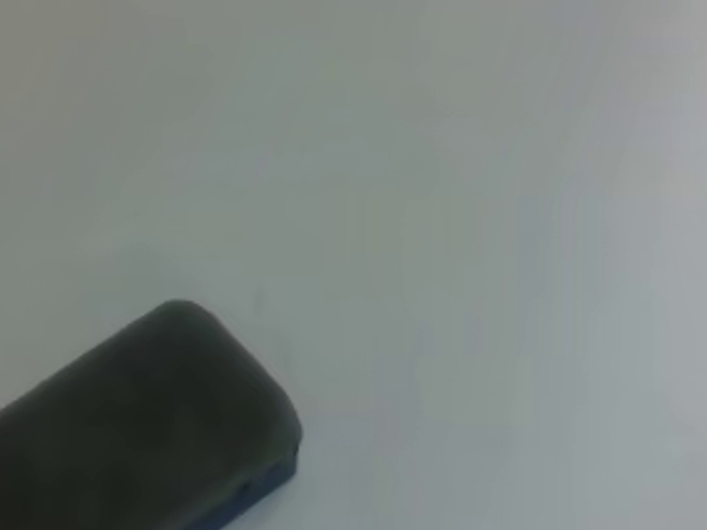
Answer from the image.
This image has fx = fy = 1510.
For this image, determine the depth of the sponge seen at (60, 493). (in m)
0.304
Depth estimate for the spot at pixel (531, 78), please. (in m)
0.397
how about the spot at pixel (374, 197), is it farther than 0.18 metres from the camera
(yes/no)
yes
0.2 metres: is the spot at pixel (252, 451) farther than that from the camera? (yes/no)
yes
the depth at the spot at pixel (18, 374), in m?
0.335
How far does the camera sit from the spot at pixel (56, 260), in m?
0.352
